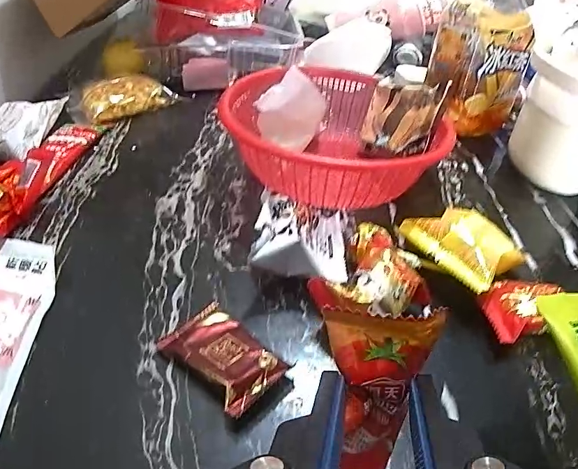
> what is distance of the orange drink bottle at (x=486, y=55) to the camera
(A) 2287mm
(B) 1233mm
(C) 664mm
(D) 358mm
D
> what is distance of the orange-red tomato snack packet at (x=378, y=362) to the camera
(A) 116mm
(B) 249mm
A
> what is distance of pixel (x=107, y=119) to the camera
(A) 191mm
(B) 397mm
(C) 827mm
B
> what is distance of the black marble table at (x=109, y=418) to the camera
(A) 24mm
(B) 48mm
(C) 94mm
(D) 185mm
D
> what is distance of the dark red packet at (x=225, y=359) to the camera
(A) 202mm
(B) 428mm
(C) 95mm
A
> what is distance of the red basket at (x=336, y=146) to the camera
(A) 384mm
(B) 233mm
A
